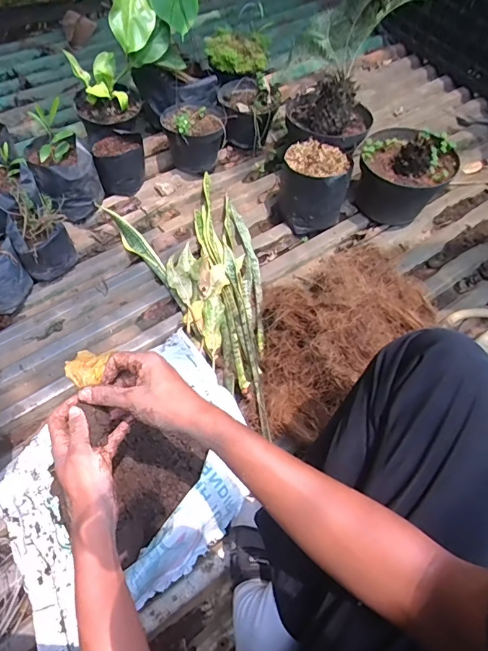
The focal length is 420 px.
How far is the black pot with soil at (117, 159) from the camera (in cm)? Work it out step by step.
Opposite edges: (117, 131), (117, 195)
Real size ≈ 16.5 cm
Size in the image = 195 − 131 = 64 px
Distance from the camera = focal length × real size / size in the image = 420 × 16.5 / 64 = 108.3 cm
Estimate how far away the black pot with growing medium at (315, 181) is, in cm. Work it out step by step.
Opposite edges: (311, 138), (311, 235)
Real size ≈ 23.3 cm
Size in the image = 235 − 138 = 97 px
Distance from the camera = focal length × real size / size in the image = 420 × 23.3 / 97 = 100.9 cm
